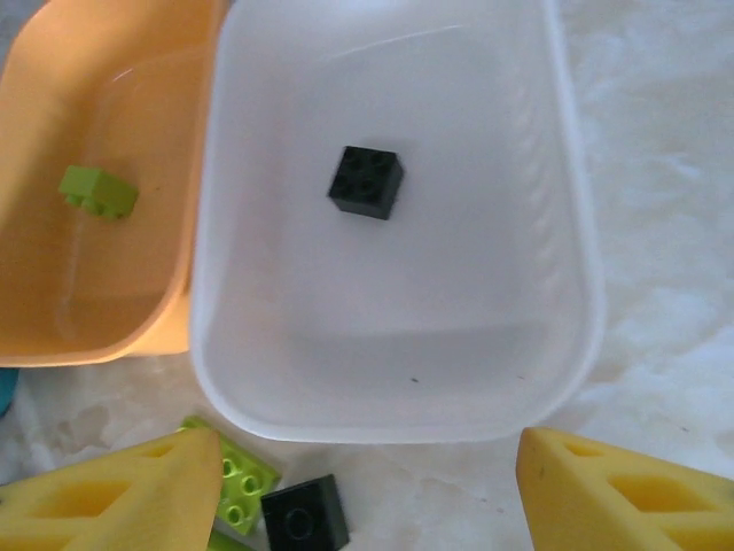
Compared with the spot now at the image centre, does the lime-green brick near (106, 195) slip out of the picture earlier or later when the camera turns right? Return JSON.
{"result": "earlier"}
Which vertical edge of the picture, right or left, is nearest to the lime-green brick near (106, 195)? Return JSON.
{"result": "left"}
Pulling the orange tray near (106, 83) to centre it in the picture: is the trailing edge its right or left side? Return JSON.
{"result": "left"}
